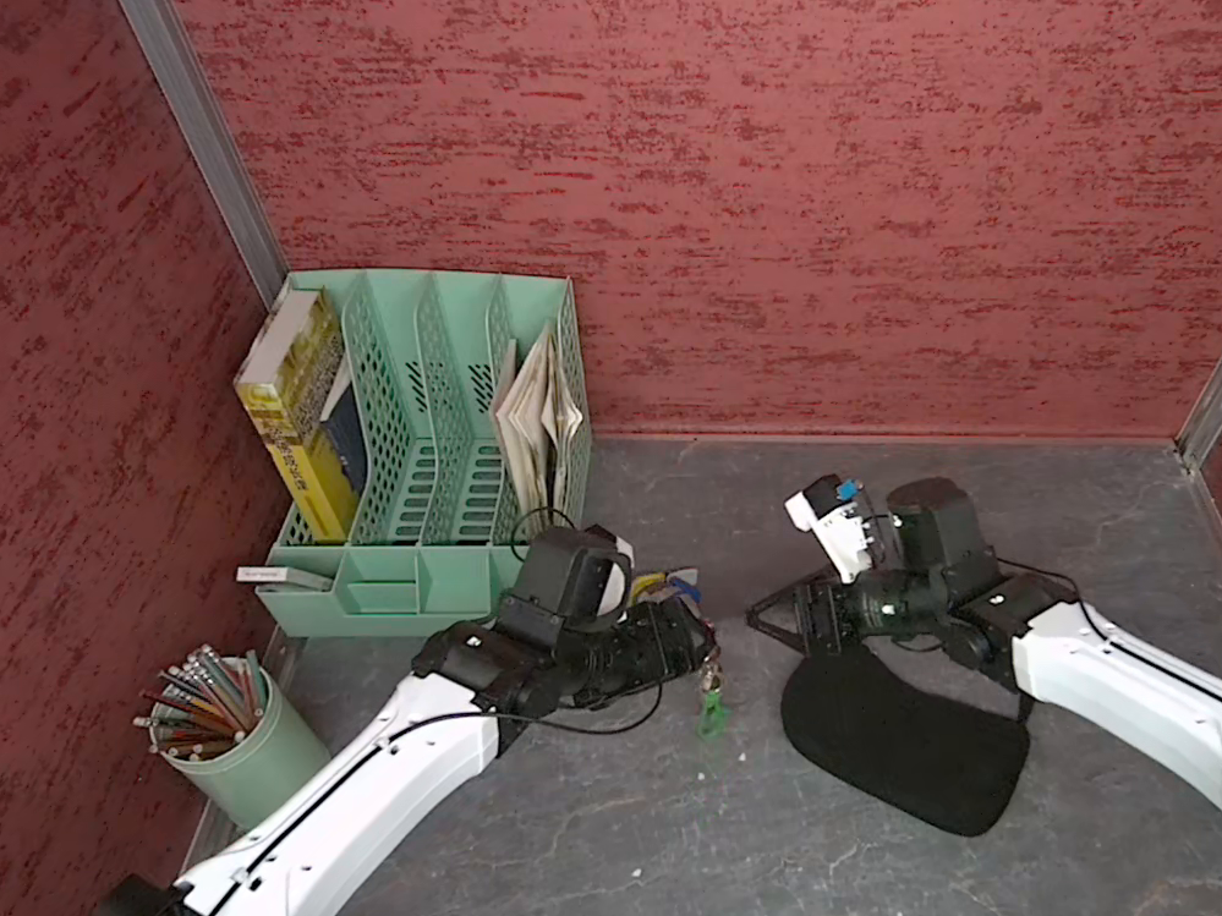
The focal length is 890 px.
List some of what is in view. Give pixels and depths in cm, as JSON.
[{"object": "yellow book", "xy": [288, 376], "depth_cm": 92.9}, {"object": "pencils bundle in cup", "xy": [199, 703], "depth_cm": 82.5}]
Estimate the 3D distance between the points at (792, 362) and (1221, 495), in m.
0.63
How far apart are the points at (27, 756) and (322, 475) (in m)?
0.40
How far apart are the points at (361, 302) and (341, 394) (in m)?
0.11
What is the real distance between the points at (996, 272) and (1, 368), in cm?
97.4
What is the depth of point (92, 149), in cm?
77.3
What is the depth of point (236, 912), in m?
0.42
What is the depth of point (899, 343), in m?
1.14
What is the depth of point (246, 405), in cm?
91.9
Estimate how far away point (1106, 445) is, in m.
1.24
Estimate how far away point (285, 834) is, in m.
0.46
